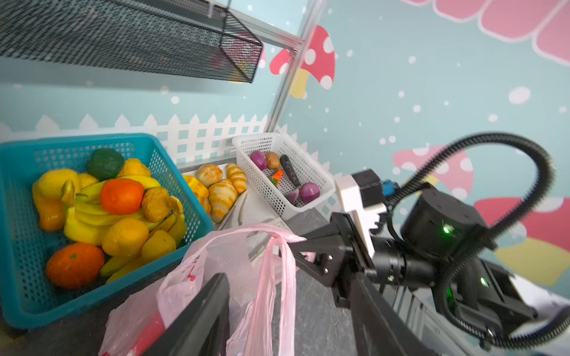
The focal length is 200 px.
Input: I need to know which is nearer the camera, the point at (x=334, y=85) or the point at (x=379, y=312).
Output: The point at (x=379, y=312).
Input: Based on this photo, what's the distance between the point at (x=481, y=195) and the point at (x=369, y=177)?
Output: 48 cm.
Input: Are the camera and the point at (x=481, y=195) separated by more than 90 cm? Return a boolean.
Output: False
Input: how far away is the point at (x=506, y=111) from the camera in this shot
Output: 44 cm.
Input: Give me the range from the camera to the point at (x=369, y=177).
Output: 21 cm.
